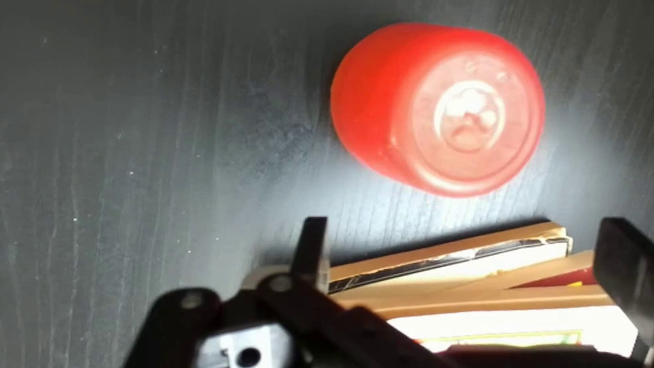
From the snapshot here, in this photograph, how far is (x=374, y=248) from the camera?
0.278 metres

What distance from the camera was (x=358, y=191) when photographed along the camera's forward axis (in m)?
0.271

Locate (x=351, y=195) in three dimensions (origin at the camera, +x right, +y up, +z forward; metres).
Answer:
(0.014, -0.006, 0.271)

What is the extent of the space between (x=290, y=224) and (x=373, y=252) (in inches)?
1.95

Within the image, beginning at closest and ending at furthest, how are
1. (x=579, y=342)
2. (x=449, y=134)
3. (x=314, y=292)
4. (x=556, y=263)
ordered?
(x=314, y=292), (x=449, y=134), (x=579, y=342), (x=556, y=263)

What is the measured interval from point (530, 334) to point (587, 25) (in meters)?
0.170

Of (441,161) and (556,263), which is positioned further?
(556,263)

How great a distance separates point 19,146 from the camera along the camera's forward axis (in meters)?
0.250

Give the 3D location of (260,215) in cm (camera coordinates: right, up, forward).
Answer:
(-3.5, -1.7, 26.9)

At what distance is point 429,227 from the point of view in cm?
27.9

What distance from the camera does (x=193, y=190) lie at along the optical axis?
0.262m

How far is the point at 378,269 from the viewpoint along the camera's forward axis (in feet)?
0.861

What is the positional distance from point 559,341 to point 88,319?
24.2cm

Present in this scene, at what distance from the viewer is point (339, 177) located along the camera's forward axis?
0.268 metres

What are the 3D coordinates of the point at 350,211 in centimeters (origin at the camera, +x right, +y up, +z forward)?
(1.3, -1.5, 27.3)

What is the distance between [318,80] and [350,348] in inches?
7.45

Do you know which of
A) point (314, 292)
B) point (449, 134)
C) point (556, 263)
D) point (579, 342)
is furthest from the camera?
point (556, 263)

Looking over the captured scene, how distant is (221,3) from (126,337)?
18.2cm

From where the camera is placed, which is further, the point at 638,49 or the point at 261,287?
the point at 638,49

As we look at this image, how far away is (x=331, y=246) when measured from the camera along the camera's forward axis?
27.6 centimetres

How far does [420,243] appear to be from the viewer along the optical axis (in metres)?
0.280

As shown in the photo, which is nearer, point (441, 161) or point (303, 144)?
point (441, 161)

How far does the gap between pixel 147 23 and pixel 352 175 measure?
12.5cm
